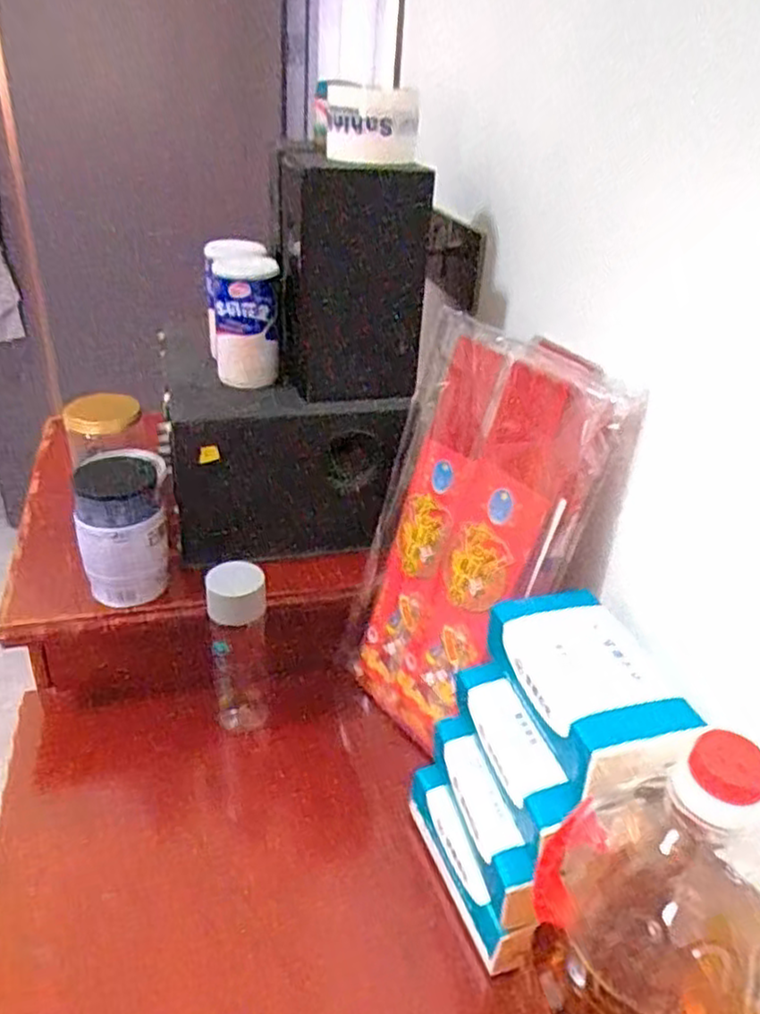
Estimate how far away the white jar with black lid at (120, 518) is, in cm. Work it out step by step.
Edge pixels: (118, 449), (124, 609)
Real size ≈ 16.1 cm
Size in pixels = √((124 − 118)² + (609 − 449)²) = 160 px
Focal length ≈ 720 px
Distance = focal length × real size / size in pixels = 720 × 16.1 / 160 = 72.5 cm
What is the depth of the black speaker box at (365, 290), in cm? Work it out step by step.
Edge pixels: (312, 146), (312, 403)
Real size ≈ 27.7 cm
Size in pixels = 403 − 146 = 257 px
Distance = focal length × real size / size in pixels = 720 × 27.7 / 257 = 77.6 cm
